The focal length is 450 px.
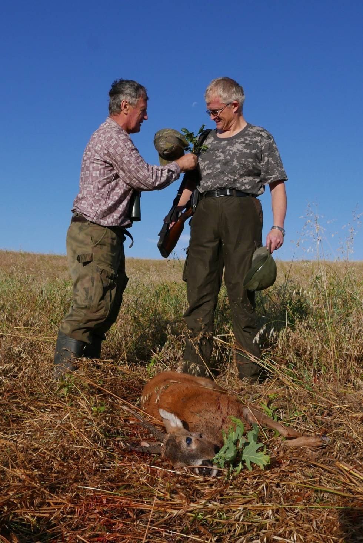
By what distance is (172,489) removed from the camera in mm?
2654

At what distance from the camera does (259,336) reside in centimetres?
438

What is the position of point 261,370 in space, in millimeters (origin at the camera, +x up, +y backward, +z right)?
(-1008, -4539, 809)

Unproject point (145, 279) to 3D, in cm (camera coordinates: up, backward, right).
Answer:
(-18, -941, -75)

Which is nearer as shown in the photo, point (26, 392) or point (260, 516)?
point (260, 516)

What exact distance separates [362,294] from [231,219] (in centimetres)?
290

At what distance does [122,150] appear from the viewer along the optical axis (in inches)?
167

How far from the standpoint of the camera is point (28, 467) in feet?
9.27

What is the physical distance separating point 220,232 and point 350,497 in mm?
2749

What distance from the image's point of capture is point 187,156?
4648 mm

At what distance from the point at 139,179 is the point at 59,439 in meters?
2.40

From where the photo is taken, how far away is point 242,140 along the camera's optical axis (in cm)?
456

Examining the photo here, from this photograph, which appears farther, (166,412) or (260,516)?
(166,412)

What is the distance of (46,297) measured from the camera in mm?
6988

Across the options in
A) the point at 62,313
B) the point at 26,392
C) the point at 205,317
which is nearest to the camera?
the point at 26,392

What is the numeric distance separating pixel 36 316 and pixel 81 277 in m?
2.41

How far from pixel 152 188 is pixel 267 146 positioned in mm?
1242

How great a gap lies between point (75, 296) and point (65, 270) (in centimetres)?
1176

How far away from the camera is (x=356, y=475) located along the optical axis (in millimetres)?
2682

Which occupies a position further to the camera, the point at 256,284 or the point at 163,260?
the point at 163,260

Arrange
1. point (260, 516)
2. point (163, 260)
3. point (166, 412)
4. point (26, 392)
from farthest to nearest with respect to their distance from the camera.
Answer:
point (163, 260) → point (26, 392) → point (166, 412) → point (260, 516)

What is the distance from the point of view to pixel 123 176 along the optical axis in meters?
4.30

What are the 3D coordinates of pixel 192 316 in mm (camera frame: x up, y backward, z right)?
(-483, -4809, 113)
